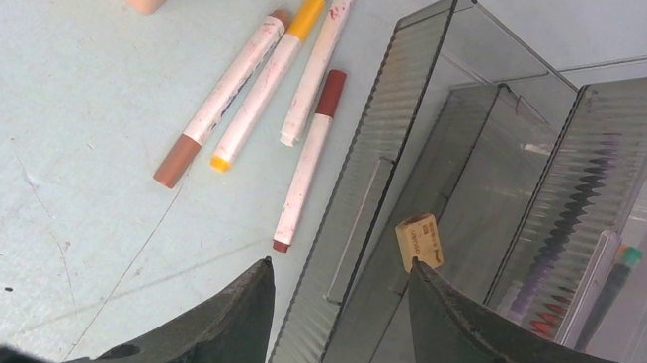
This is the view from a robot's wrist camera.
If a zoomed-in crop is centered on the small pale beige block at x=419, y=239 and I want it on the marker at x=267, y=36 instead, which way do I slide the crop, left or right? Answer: Left
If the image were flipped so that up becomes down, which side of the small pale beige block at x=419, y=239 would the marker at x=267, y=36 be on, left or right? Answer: Left
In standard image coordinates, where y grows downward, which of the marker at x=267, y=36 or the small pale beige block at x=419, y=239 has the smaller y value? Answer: The marker
